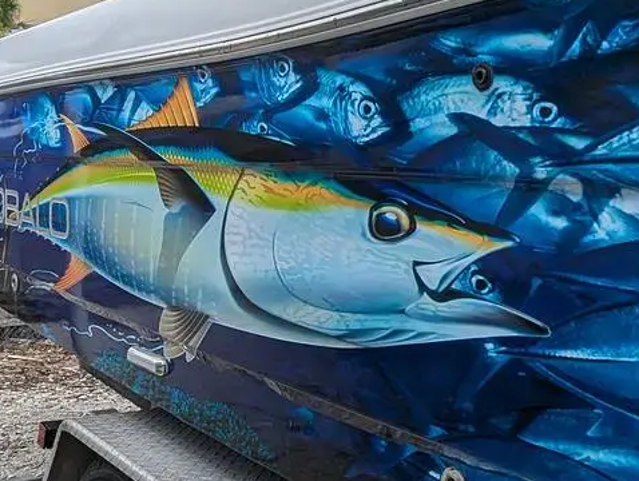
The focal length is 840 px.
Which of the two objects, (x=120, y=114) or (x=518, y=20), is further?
(x=120, y=114)

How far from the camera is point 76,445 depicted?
3.73 m

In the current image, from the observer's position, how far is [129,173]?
10.9ft

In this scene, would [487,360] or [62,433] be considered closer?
[487,360]

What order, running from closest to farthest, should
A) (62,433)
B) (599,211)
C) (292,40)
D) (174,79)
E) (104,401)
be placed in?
(599,211) < (292,40) < (174,79) < (62,433) < (104,401)

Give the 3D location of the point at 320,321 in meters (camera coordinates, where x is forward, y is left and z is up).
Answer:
(2.29, -0.01, -0.22)

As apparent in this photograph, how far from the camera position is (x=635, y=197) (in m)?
1.48

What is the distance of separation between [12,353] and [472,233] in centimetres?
878

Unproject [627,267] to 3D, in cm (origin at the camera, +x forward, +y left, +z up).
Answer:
(150, -57, -5)

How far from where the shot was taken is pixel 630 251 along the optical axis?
1.49 meters

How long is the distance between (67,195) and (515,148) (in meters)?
2.64

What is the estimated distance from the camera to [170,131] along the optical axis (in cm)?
301

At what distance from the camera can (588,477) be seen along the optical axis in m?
1.61

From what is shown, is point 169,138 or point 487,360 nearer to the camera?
point 487,360

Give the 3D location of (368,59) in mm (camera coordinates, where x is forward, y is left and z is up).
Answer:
(2128, -126, 454)

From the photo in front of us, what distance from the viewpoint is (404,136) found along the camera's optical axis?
6.58ft

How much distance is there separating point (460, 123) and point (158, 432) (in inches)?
84.4

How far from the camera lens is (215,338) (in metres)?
2.81

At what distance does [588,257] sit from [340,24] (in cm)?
98

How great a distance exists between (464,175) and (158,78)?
1595mm

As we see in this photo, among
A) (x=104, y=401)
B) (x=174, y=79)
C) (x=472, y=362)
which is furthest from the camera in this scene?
(x=104, y=401)

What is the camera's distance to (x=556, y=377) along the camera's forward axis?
1.65m

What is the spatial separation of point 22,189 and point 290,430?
252 centimetres
